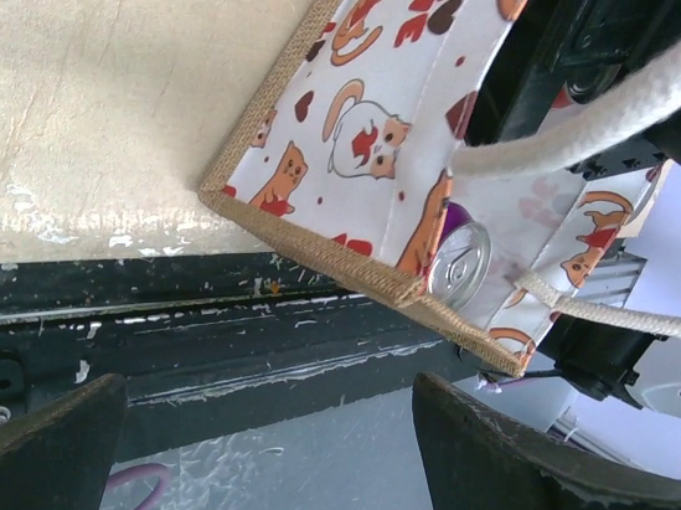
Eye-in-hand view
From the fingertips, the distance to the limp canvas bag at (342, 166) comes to 10.3 centimetres.
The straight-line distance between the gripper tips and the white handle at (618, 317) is 19.1 centimetres.
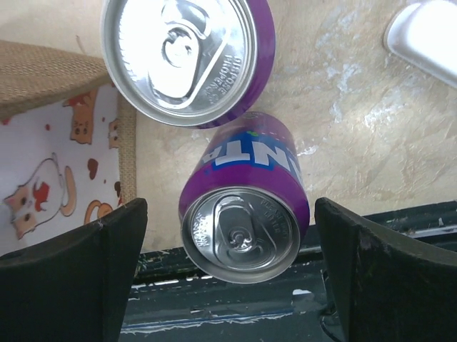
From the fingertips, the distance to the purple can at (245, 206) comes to 3.4 centimetres.
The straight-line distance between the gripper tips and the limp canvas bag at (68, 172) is 10.1 centimetres.
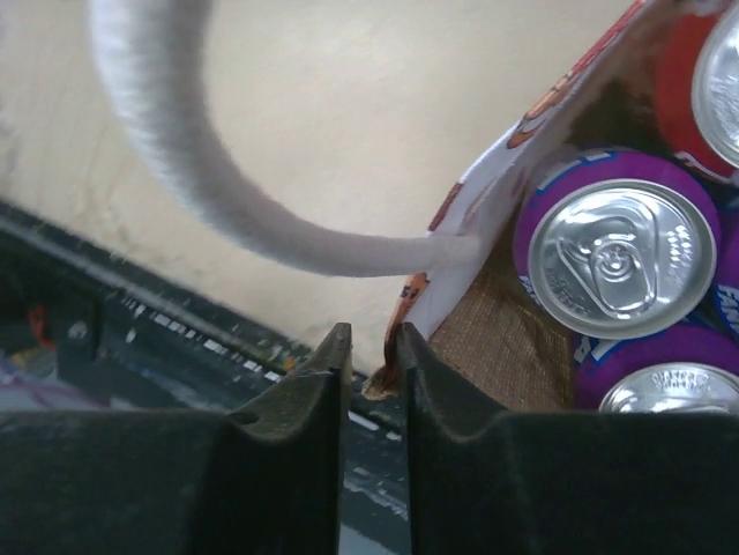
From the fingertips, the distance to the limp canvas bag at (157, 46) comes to 10.8 centimetres.
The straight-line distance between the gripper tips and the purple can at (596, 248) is 9.4 centimetres.
